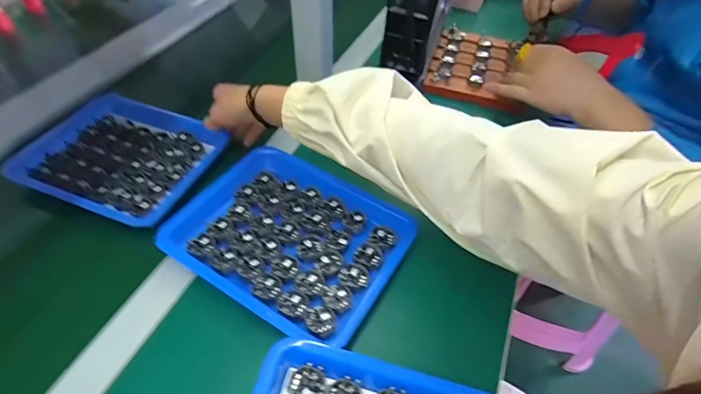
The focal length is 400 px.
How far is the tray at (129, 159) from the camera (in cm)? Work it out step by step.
Edges: (2, 172), (228, 135)
True span ~ 28.9 cm
Span in the image = sqrt((228 - 2)**2 + (172 - 135)**2) = 229 px
Depth = focal length * true span / span in the image = 400 * 28.9 / 229 = 50.5 cm
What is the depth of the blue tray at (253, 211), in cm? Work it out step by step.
Edges: (200, 191), (375, 302)
True span ~ 21.4 cm
Span in the image = sqrt((375 - 200)**2 + (302 - 191)**2) = 207 px
Depth = focal length * true span / span in the image = 400 * 21.4 / 207 = 41.4 cm
